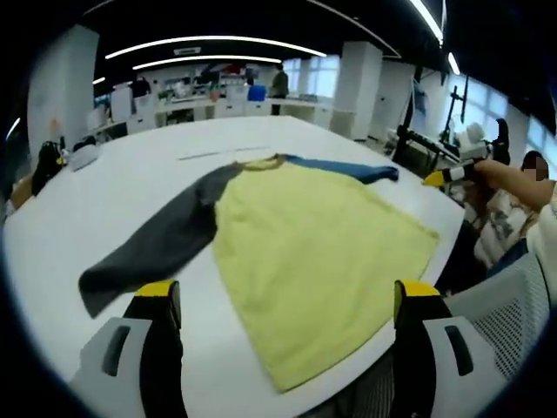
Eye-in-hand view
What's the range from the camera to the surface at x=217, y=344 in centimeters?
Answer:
about 12.9 centimetres
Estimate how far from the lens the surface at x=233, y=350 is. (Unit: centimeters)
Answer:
about 12.8 centimetres
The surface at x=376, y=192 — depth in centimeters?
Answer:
about 41.2 centimetres
